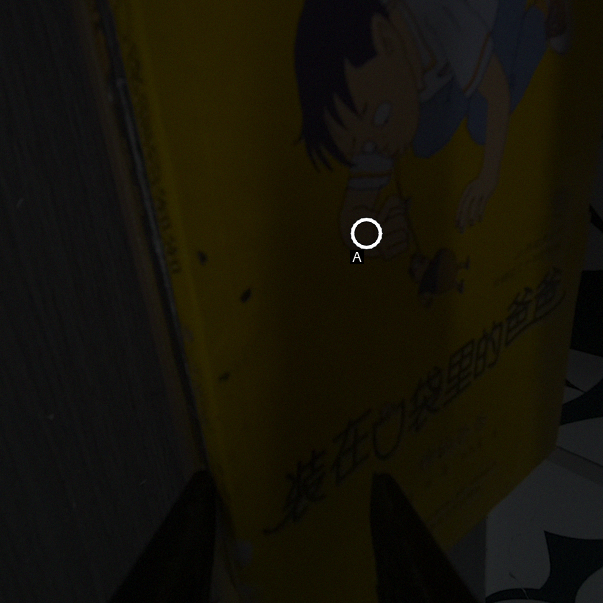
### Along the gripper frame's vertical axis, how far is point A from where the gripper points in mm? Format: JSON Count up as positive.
{"up_mm": 55}

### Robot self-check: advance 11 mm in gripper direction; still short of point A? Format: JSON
{"result": true}

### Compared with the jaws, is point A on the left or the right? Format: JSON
{"result": "right"}

